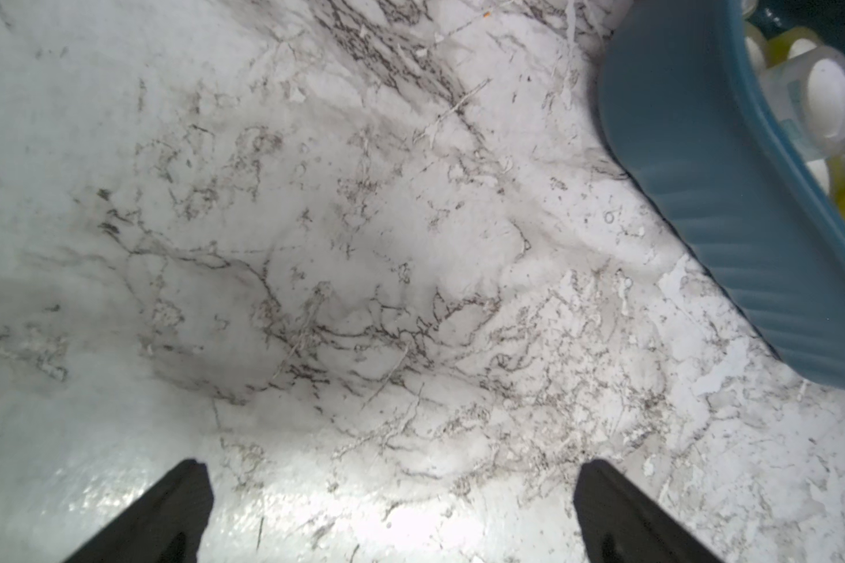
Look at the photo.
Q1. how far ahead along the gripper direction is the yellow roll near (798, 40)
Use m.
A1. 0.157

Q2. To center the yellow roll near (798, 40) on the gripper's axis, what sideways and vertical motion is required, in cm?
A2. right 20.6, up 9.3

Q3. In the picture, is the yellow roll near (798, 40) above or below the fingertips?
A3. above

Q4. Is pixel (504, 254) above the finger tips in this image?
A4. yes

